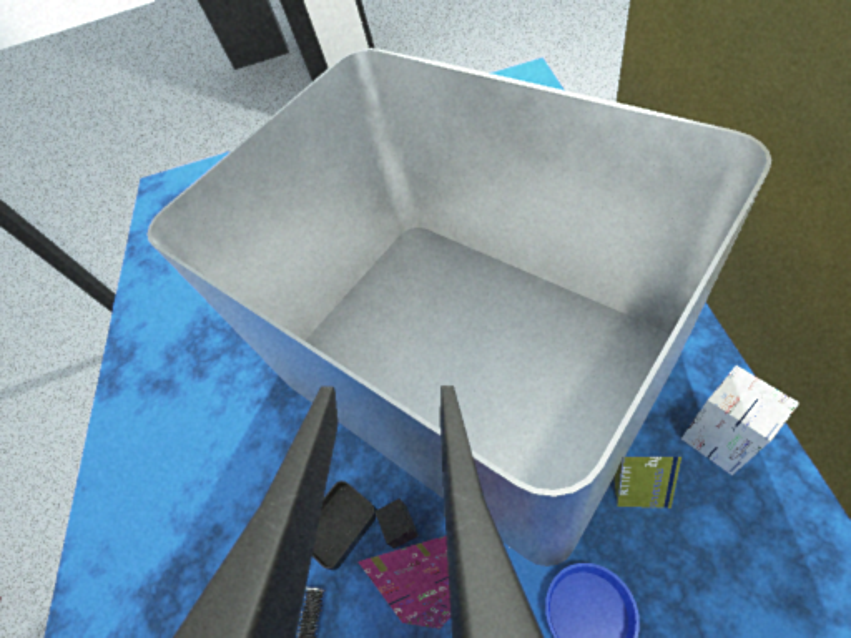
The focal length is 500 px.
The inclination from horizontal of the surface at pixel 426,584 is 67°.
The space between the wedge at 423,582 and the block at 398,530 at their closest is 2.1cm.
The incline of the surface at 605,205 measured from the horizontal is 90°.
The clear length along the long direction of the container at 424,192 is 38.8cm.
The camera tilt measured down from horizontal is 55°.
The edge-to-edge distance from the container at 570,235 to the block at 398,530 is 2.7cm.
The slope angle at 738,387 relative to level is 0°.
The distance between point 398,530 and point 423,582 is 9.0cm.
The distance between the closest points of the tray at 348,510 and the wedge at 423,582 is 6.1cm.
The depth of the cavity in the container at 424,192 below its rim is 25.8cm.
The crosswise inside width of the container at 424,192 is 28.4cm.
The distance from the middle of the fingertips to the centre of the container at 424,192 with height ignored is 21.8cm.
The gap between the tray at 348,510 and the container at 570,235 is 4.5cm.
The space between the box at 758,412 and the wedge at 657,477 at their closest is 4.3cm.
